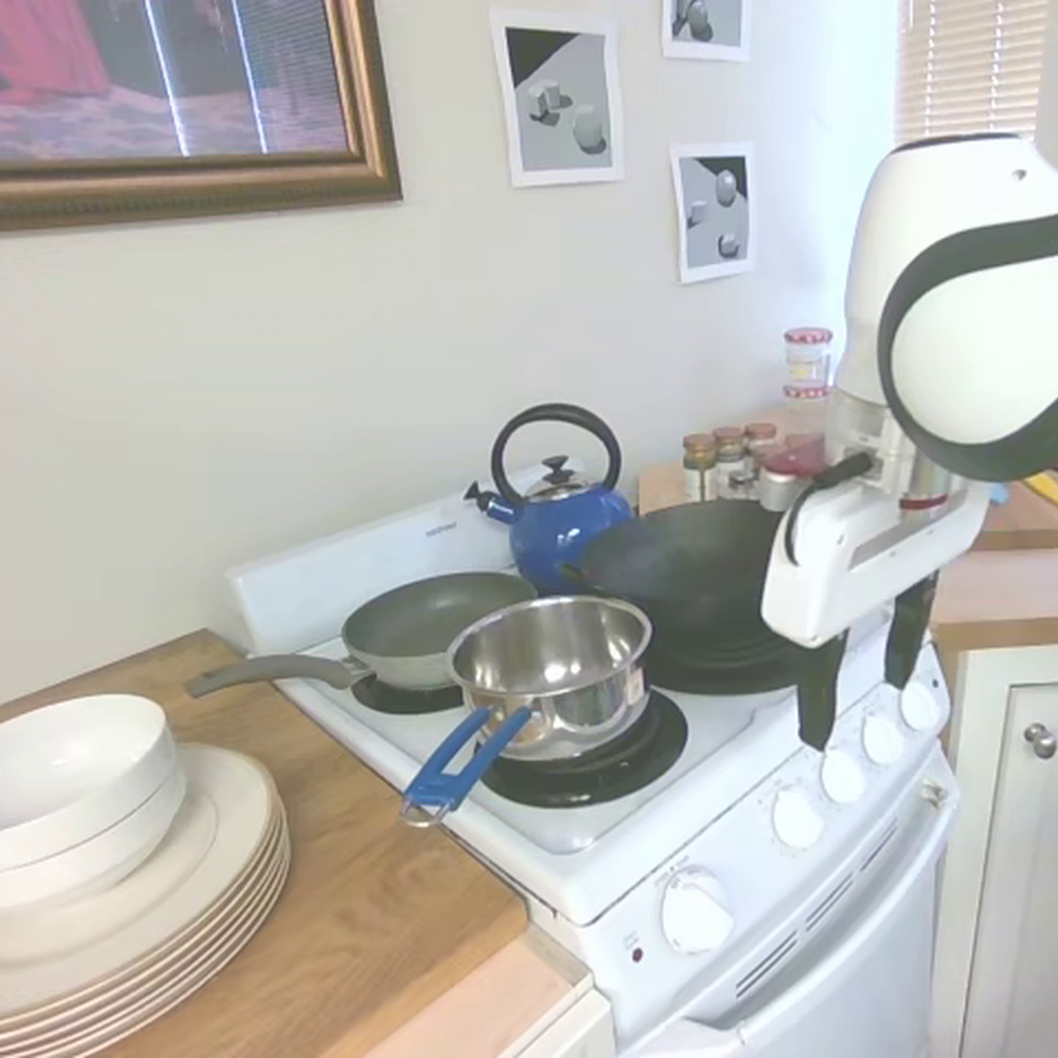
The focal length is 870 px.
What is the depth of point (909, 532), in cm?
51.1
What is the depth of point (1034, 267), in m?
0.313
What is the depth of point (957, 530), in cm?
55.7
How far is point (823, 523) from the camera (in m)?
0.453
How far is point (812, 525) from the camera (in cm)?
45.6
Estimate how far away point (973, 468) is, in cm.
36.2
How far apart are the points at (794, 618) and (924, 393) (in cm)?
16.4
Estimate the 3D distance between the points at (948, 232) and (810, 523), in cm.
15.7
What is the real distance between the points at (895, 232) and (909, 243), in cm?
0.9
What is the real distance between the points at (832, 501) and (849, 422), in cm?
5.0
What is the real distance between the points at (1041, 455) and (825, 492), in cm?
13.6
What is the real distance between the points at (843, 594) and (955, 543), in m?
0.127
